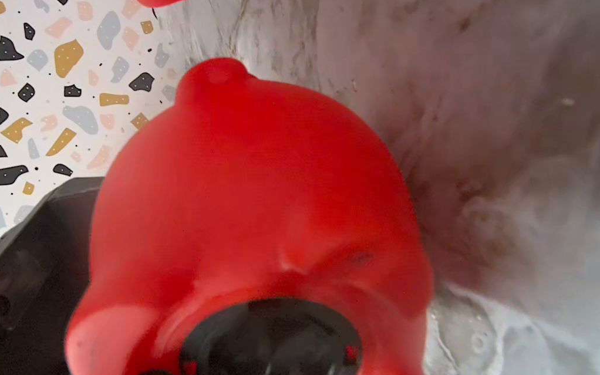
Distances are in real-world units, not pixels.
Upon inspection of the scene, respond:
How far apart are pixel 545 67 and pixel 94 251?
10.6 centimetres

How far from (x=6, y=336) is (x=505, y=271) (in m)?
0.167

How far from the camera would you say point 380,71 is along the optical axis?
0.132 m

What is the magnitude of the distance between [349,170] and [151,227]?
4.6 centimetres

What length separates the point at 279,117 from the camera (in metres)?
0.097

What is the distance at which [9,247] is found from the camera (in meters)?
0.145

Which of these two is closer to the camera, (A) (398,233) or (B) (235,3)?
(A) (398,233)

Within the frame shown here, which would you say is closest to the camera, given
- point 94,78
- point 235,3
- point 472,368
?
point 472,368

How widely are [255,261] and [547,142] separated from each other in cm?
6.7

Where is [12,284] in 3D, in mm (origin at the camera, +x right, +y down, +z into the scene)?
(-109, 34, 142)

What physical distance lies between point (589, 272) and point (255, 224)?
0.238ft

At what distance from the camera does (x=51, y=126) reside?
2.062 feet

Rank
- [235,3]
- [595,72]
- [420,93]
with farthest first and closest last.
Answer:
[235,3] > [420,93] > [595,72]

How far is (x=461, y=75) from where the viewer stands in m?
0.103

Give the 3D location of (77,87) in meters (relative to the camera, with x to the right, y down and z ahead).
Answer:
(-0.385, -0.162, 0.636)

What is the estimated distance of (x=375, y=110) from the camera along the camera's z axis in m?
0.143

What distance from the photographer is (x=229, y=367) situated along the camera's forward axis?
0.088 metres

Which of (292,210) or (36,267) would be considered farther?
(36,267)

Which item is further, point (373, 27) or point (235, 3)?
point (235, 3)

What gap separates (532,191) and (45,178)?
728mm

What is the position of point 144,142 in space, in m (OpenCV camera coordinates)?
(-0.041, -0.011, 0.099)

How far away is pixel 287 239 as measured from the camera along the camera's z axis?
79 millimetres

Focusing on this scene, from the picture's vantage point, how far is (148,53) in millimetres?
670
